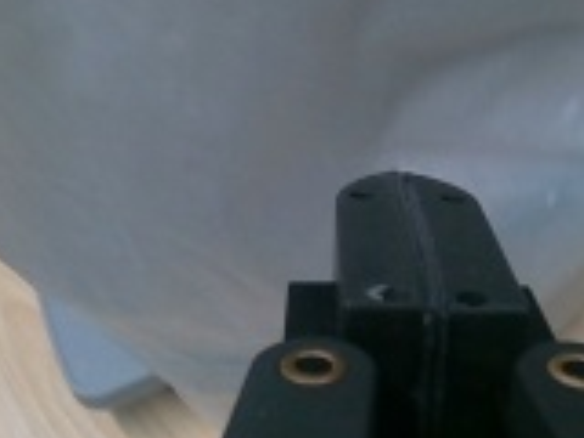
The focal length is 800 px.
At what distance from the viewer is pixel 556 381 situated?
7.0 centimetres

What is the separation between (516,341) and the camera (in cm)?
7.8

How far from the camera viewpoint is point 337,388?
0.229 feet

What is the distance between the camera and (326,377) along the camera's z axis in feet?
0.236

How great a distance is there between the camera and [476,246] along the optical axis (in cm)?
9.0

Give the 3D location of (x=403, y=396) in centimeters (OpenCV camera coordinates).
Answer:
(1.1, 1.8, 8.0)

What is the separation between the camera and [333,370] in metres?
0.072

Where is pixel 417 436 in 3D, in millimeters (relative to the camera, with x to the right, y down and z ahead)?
(13, 22, 80)

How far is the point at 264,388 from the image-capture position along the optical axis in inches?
2.76

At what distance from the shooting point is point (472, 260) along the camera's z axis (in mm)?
87

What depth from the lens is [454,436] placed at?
80 mm
